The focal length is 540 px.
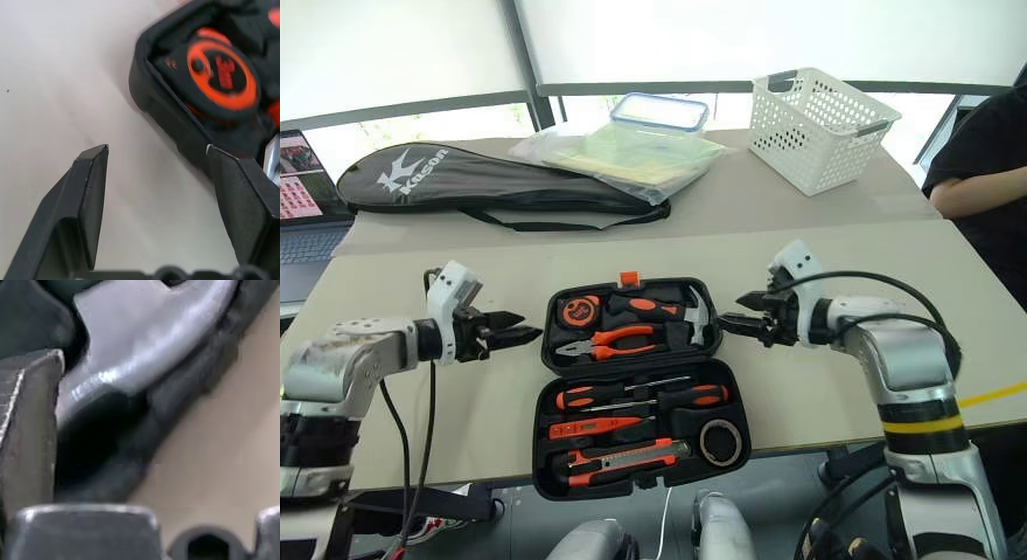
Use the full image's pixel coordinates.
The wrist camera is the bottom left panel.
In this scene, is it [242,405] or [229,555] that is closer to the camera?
[229,555]

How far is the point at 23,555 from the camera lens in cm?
5.8

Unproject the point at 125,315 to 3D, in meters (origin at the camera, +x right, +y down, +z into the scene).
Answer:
(-0.004, -0.029, 0.149)

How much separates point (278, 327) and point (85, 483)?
0.244 ft

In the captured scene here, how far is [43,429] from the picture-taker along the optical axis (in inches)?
3.66

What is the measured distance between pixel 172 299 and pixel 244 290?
0.065ft

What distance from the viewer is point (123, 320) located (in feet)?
0.488

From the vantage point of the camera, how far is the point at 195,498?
0.150 metres

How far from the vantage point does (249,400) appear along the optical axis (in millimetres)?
157

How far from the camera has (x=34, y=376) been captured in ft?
0.282

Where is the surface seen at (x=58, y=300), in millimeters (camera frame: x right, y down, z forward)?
(-24, -36, 158)

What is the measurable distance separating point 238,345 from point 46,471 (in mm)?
78

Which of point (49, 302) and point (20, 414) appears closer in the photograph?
point (20, 414)

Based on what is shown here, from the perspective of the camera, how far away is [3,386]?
0.079m

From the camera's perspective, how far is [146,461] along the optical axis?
0.138m

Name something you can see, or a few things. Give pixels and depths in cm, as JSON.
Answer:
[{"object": "hammer", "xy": [156, 322], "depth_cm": 14.6}]

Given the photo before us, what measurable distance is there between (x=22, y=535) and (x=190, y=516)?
0.093 meters

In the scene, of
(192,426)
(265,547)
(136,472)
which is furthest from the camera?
(192,426)
